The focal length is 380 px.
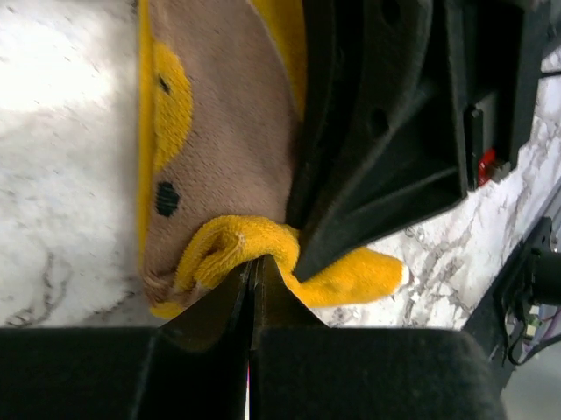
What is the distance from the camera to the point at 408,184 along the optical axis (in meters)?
0.148

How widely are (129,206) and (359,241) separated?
9.6 centimetres

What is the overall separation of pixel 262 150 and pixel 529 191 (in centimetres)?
44.2

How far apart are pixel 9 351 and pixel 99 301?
10.7cm

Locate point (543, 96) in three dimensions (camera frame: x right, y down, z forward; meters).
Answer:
(0.337, -0.146, 0.492)

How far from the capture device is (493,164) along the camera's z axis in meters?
0.147

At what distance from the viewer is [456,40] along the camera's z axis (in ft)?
0.340

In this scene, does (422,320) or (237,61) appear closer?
(237,61)

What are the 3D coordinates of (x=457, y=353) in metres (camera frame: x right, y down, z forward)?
(0.015, 0.012, 0.033)

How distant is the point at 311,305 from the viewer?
0.179 metres

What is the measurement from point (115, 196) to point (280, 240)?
62 millimetres

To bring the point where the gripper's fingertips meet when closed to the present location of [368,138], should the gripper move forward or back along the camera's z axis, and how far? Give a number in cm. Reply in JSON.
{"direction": "back", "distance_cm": 2.3}

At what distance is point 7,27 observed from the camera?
0.361 ft

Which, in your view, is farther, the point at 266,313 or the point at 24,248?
the point at 24,248

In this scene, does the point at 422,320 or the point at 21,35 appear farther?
the point at 422,320

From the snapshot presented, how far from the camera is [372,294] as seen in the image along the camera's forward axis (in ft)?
0.602

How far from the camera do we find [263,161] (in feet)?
0.495

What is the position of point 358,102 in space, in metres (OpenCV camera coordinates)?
(0.025, -0.035, 0.126)

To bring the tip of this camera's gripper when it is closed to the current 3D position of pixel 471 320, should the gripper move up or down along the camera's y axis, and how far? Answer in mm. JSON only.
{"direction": "down", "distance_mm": 83}

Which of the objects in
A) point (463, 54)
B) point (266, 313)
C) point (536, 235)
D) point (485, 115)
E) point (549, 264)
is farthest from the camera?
point (536, 235)

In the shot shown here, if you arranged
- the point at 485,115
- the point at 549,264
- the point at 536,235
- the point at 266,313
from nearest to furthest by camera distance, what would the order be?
the point at 266,313 < the point at 485,115 < the point at 549,264 < the point at 536,235

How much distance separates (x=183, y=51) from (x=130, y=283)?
0.278ft

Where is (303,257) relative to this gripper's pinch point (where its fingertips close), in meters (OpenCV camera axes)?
(0.020, 0.000, 0.011)

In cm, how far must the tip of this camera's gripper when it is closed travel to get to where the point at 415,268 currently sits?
17.2

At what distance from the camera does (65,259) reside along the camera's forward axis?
0.400 feet

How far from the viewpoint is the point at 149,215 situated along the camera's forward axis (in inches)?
5.26

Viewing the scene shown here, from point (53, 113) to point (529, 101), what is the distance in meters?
0.155
